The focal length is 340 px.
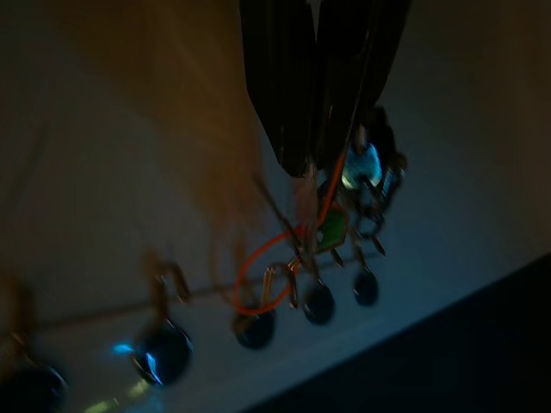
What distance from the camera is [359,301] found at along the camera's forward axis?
0.20 meters

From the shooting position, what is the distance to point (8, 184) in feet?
0.30

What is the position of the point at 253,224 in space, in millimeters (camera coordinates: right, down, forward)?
(-10, 4, 151)

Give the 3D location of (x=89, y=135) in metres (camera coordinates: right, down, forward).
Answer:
(-0.060, -0.025, 0.107)

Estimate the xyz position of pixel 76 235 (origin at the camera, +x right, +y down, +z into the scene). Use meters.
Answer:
(-0.062, 0.006, 0.103)

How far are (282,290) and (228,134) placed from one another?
76mm

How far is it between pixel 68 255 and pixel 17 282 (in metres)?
0.01

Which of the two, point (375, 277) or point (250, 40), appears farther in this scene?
point (375, 277)

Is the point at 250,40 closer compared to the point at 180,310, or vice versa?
the point at 250,40

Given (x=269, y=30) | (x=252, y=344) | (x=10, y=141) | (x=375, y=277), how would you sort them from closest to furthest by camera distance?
(x=269, y=30), (x=10, y=141), (x=252, y=344), (x=375, y=277)

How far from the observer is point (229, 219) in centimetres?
14.3

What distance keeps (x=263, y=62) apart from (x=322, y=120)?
1.9 cm

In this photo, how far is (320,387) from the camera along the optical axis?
178mm

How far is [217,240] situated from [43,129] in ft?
0.23

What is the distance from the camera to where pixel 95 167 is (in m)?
0.11

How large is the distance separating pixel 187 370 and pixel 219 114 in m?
0.10

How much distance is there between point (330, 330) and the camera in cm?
18.4

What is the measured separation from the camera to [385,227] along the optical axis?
0.23 m

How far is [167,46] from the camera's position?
125mm

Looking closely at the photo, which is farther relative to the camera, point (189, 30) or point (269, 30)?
point (189, 30)

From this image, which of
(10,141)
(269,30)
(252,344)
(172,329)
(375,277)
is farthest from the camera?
(375,277)

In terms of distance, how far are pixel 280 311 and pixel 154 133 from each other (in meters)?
0.10

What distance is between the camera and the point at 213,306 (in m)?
0.13
